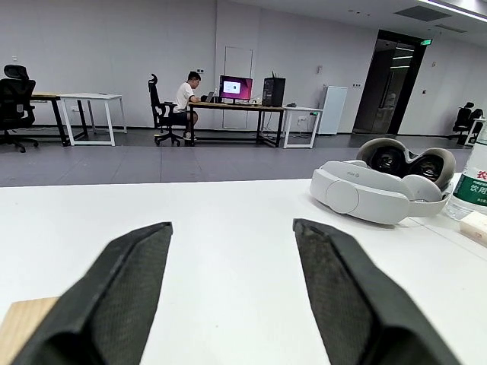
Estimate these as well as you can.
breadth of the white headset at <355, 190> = 3.1 in
